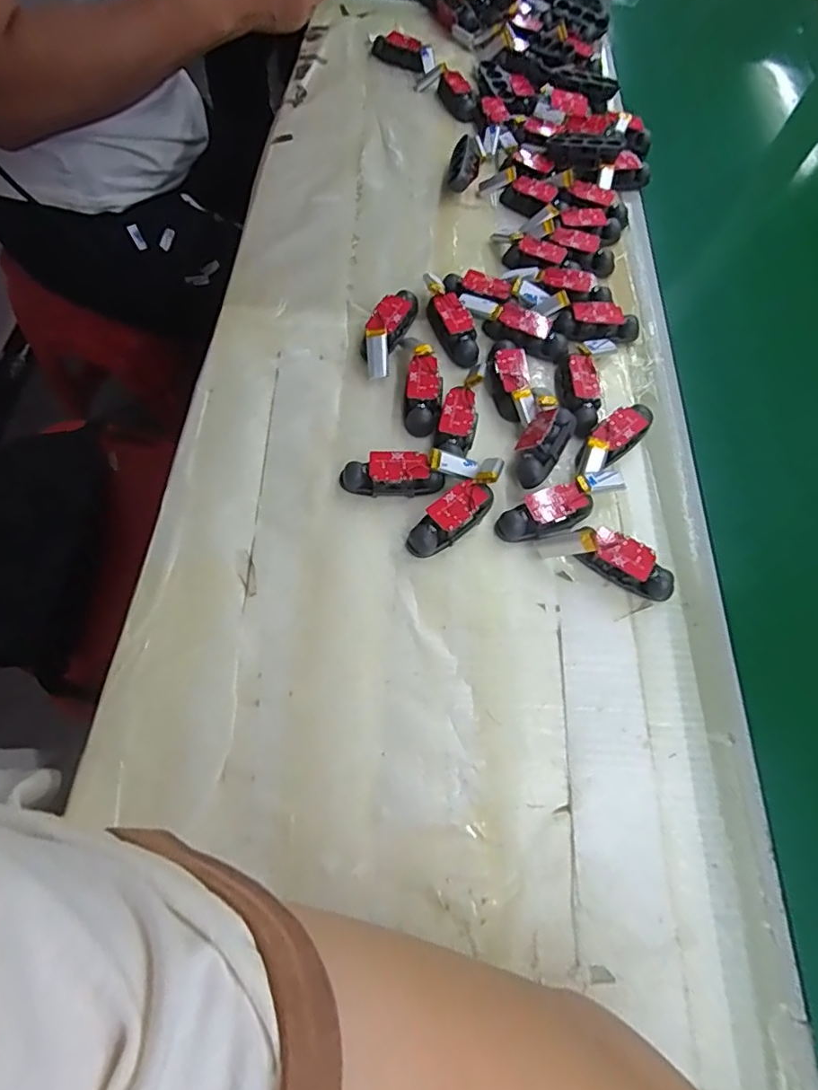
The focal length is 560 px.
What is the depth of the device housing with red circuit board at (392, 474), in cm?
34.8
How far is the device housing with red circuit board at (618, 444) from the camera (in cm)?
37.1
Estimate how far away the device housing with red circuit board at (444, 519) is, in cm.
33.7
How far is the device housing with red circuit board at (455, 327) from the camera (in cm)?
41.3
